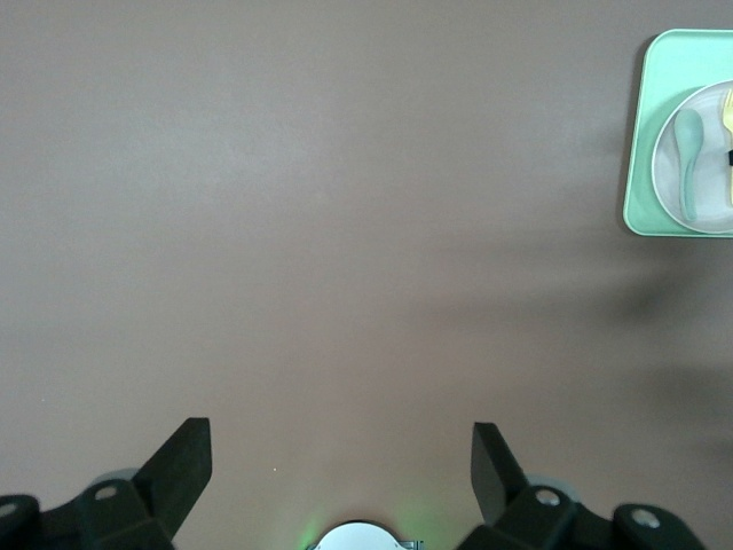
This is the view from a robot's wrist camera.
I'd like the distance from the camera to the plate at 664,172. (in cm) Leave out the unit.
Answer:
60.7
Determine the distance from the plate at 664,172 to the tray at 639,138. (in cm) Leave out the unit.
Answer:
5.9
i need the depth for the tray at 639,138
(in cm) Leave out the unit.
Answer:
60.4
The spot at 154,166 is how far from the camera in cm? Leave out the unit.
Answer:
61.2
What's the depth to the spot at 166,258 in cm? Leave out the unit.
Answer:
63.7
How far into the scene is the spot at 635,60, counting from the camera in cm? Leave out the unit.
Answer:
58.6
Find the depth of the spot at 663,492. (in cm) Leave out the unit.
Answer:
70.9
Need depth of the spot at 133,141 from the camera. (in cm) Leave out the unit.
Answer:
60.5
